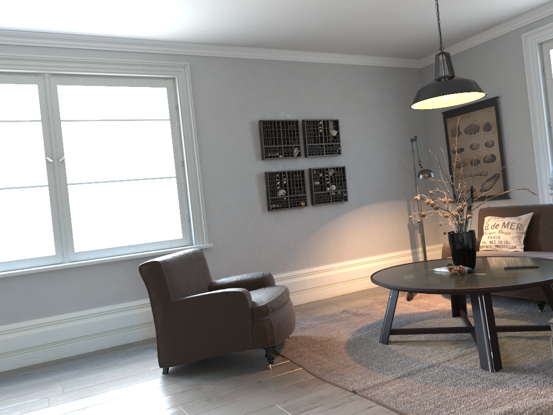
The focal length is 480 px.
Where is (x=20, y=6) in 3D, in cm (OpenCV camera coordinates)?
(-189, -146, 354)

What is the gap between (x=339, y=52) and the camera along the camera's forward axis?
216 inches

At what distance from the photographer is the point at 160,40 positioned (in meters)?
4.50

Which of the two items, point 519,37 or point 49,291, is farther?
point 519,37

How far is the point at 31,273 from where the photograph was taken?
3914 mm

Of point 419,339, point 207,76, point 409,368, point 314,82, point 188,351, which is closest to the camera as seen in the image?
point 409,368

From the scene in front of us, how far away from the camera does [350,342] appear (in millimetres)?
3530

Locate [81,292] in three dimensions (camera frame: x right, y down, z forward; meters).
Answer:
(-1.69, 0.76, 4.15)

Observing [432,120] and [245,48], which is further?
[432,120]

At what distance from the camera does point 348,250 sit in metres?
5.52

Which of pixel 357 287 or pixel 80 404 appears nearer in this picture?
pixel 80 404

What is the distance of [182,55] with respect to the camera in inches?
185

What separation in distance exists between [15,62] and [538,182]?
505cm

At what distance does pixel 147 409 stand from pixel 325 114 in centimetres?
376

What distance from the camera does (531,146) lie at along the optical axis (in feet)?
16.5

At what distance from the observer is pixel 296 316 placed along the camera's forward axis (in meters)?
4.57

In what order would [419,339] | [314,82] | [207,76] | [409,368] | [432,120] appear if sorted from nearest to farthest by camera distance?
[409,368] → [419,339] → [207,76] → [314,82] → [432,120]

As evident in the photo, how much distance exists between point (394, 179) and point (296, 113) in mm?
1546

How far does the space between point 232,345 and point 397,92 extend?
4.12 metres

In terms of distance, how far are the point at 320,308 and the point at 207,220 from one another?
1.44m

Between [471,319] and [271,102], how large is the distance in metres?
2.90

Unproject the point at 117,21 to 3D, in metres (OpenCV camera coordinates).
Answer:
(-1.32, -1.52, 3.99)

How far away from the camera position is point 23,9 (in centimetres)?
359
